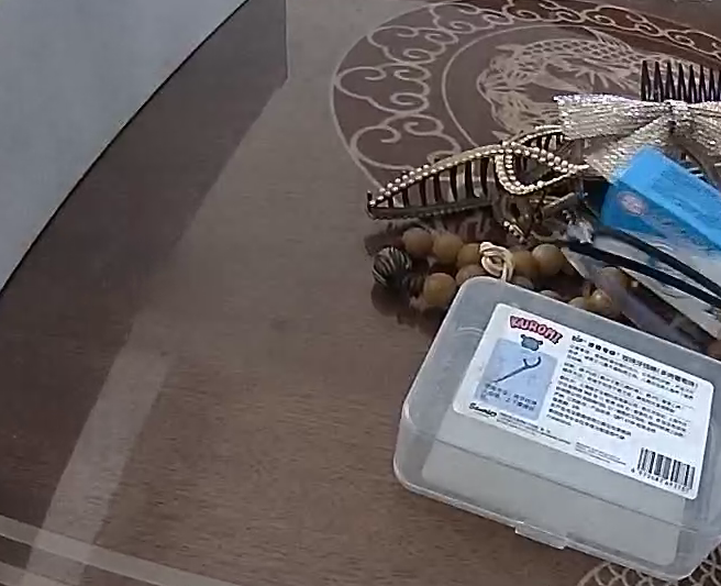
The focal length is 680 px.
Relative to the camera, pixel x=266, y=512 sits at a depth of 18 centimeters.
From the viewpoint of this photo, pixel x=196, y=467 is 19 centimeters away.
Pixel x=70, y=12 is at a depth of 24 centimeters.
Of pixel x=645, y=74 and pixel x=106, y=263, the one sitting further away is pixel x=645, y=74.
In the comparison between pixel x=395, y=583 and pixel x=315, y=275, the closer to the camera is pixel x=395, y=583.
Measured point to point, pixel x=645, y=74 and pixel x=70, y=12 are 31 centimeters apart.
In the real scene, pixel x=395, y=583 and pixel x=196, y=467 are separated by 7 centimeters, point to point.
Between pixel x=266, y=512 and pixel x=106, y=263, the distance is 12 centimeters.
